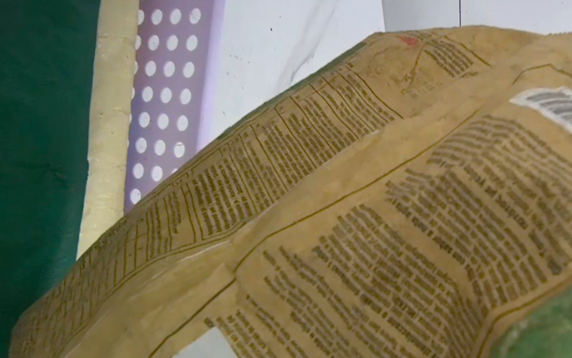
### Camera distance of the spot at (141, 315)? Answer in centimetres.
In this image, the depth of the spot at (141, 315) is roughly 13.9cm.

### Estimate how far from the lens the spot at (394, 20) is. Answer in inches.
The z-distance from the camera to the spot at (394, 20) is 25.0in.

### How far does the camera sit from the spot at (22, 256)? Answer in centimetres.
In this image, the depth of the spot at (22, 256) is roughly 22.7cm.

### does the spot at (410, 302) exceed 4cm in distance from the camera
yes

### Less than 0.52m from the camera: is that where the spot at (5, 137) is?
yes

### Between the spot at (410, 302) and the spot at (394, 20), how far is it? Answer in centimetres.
A string stretched from the spot at (394, 20) to the spot at (410, 302) would measure 62.2cm.

